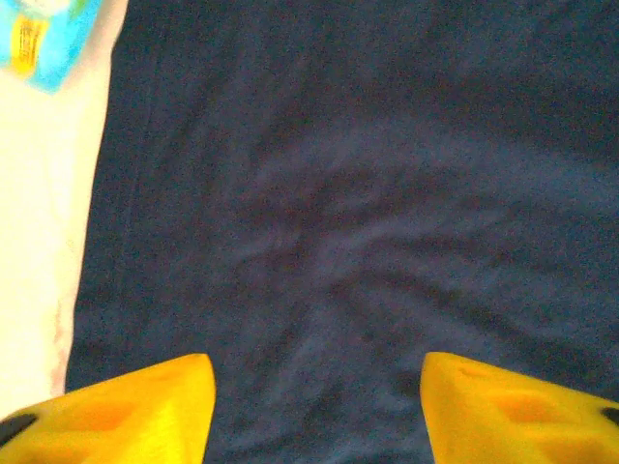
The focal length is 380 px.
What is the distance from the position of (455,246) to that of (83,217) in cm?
19.8

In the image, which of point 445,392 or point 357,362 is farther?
point 357,362

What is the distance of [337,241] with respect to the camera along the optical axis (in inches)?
7.92

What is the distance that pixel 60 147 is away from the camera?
20.0 cm

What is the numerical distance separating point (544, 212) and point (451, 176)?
54 mm

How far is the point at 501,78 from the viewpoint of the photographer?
0.661ft

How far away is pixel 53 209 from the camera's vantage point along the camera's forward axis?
0.200 m

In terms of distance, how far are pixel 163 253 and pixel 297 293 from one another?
73 millimetres

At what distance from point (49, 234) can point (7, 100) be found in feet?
0.245

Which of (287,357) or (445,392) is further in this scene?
(287,357)

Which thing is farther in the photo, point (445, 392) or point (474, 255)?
point (474, 255)

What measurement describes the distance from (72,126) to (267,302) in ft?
0.458

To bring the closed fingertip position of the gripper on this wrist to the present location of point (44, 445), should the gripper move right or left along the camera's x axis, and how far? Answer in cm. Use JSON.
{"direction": "left", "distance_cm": 4.3}

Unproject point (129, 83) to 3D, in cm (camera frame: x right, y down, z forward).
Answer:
(-9.5, -7.8, 19.9)

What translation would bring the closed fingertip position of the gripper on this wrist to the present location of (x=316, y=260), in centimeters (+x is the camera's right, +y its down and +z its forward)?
(0.2, -2.0, 10.8)

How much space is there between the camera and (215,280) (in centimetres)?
20.0

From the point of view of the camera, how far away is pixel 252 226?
201mm

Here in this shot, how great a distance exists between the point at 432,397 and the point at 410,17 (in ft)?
0.629

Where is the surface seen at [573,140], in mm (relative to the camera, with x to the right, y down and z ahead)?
(141, -49, 202)

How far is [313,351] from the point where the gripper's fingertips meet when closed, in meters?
0.112

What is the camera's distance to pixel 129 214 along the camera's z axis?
0.655 ft

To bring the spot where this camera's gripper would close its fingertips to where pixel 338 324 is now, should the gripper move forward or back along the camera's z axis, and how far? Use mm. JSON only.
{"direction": "forward", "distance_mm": 108}

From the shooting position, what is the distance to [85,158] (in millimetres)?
200

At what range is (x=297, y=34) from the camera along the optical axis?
200 millimetres

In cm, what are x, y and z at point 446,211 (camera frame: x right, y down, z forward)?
(7.2, -1.1, 20.2)
